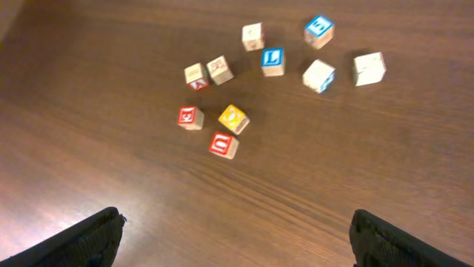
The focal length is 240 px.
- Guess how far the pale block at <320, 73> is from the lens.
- 0.338 m
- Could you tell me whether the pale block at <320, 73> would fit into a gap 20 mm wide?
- nope
